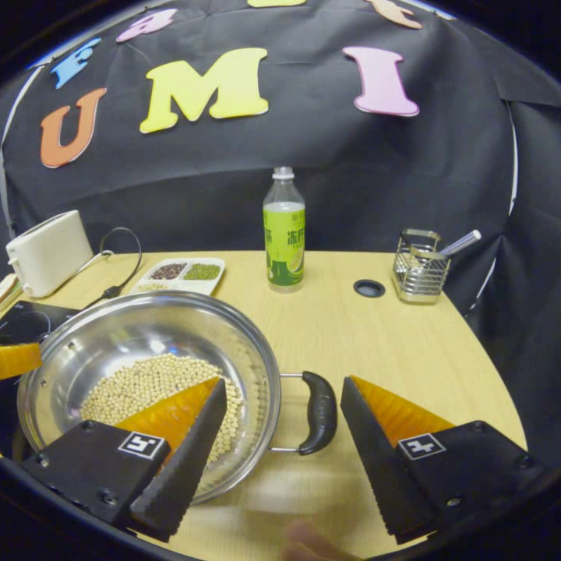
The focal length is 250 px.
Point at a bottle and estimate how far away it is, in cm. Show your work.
Position in the image: (285, 201)
Edge pixels: (264, 229), (304, 229)
Span in pixels = 304 - 264 = 40 px
Real span ≈ 5.8 cm
Depth = focal length × real span / span in pixels = 250 × 5.8 / 40 = 36.2 cm
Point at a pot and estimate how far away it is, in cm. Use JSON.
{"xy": [140, 326], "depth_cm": 27.5}
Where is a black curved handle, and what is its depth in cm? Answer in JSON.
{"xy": [320, 390], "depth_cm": 17.4}
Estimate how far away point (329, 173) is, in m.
0.551
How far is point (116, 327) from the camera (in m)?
0.260
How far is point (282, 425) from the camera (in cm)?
20.7
